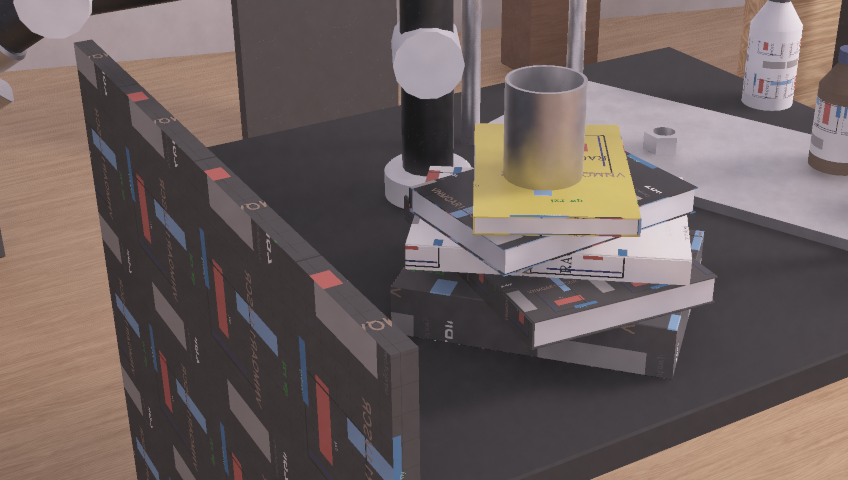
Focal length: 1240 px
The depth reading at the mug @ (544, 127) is 38.7 in.
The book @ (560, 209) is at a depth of 38.5 in.
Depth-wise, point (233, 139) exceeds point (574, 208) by 80.3 in.
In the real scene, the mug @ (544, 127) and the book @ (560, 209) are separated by 2.6 in, point to point.
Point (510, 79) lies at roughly 39.8 in from the camera.
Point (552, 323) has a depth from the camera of 37.7 in.
